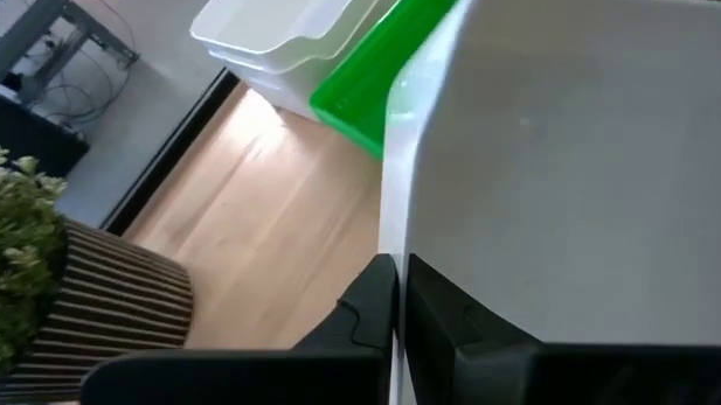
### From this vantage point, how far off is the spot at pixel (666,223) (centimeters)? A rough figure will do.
~18 cm.

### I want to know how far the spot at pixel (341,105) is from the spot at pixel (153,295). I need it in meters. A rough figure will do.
~0.22 m.

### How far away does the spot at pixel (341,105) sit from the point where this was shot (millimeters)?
~319 mm.

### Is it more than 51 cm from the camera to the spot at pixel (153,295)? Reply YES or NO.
NO.

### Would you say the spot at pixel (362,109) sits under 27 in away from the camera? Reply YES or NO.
YES.

